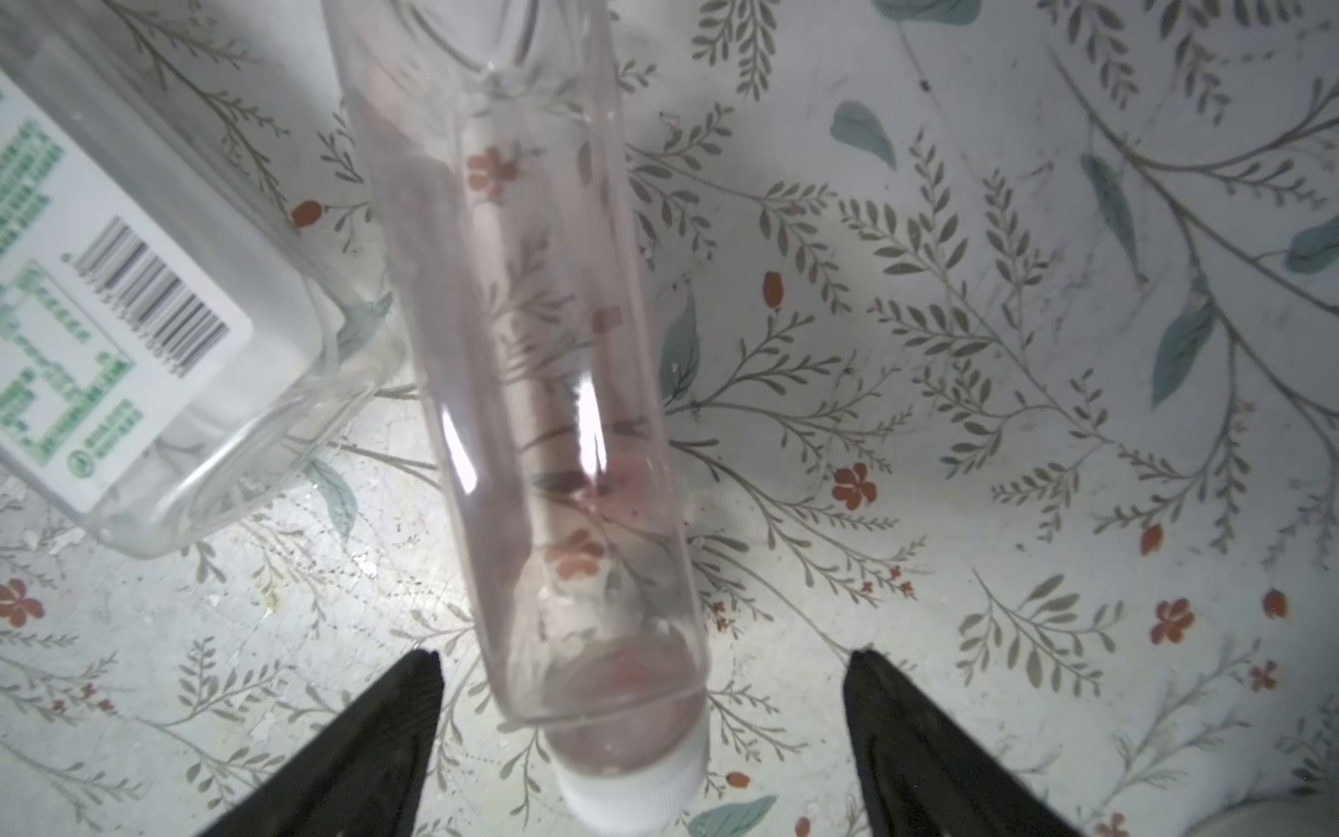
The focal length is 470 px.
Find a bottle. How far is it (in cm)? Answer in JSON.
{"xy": [481, 91], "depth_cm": 12.5}
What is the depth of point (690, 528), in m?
0.148
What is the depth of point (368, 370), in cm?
13.4
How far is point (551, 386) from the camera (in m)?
0.139
